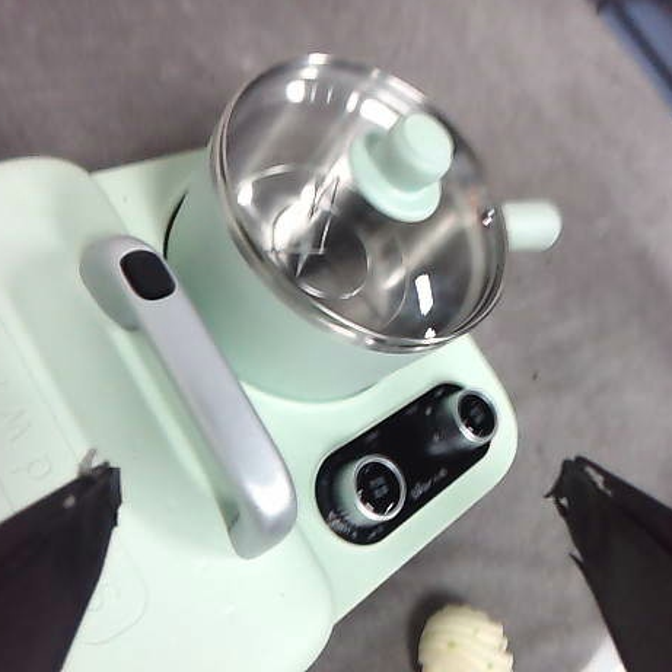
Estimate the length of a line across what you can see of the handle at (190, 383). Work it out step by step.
Physical size ≈ 13.8 cm
Endpoints: (109, 239), (279, 540)
Size in pixels = sqrt((279 - 109)^2 + (540 - 239)^2) = 346 px
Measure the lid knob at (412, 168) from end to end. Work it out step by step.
Physical size ≈ 4.3 cm
Endpoints: (361, 192), (452, 150)
Size in pixels = sqrt((452 - 361)^2 + (192 - 150)^2) = 100 px
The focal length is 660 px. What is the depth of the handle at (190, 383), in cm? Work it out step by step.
Depth = focal length * physical size / size in pixels = 660 * 13.8 / 346 = 26.3 cm
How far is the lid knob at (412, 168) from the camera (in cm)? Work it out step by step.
Depth = focal length * physical size / size in pixels = 660 * 4.3 / 100 = 28.4 cm
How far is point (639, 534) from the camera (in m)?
0.094
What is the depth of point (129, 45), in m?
0.470
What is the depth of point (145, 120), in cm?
44.9
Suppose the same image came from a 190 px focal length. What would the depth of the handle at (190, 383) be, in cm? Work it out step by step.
Depth = focal length * physical size / size in pixels = 190 * 13.8 / 346 = 7.6 cm
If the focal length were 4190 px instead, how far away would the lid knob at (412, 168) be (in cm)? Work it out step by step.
Depth = focal length * physical size / size in pixels = 4190 * 4.3 / 100 = 180.2 cm
